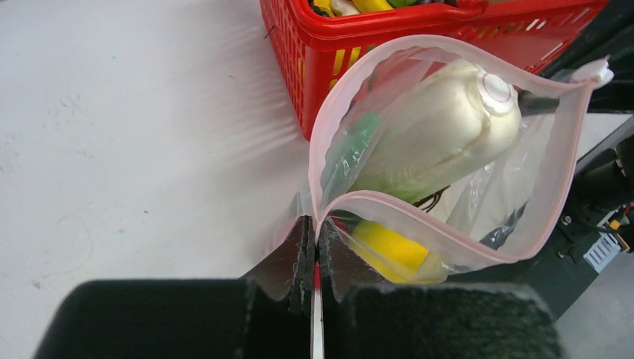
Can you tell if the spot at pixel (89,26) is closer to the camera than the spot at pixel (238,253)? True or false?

false

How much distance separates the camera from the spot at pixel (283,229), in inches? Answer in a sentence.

In this image, the depth of the spot at pixel (283,229) is roughly 16.4 inches.

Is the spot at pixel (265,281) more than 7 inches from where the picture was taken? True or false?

false

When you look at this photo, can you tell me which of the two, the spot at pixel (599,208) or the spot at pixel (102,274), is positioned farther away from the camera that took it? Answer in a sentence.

Depth comparison of the spot at pixel (599,208) and the spot at pixel (102,274): the farther is the spot at pixel (599,208).

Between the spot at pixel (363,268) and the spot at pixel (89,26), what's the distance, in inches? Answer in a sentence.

The spot at pixel (363,268) and the spot at pixel (89,26) sit about 24.5 inches from each other.

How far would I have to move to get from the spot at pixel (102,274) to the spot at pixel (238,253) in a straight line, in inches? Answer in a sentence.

Taking depth into account, the spot at pixel (102,274) and the spot at pixel (238,253) are 6.1 inches apart.

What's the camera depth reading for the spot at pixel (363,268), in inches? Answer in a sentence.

The camera is separated from the spot at pixel (363,268) by 3.4 inches.

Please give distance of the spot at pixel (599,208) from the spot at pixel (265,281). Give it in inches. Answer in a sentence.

A straight line from the spot at pixel (599,208) to the spot at pixel (265,281) would be 23.6 inches long.

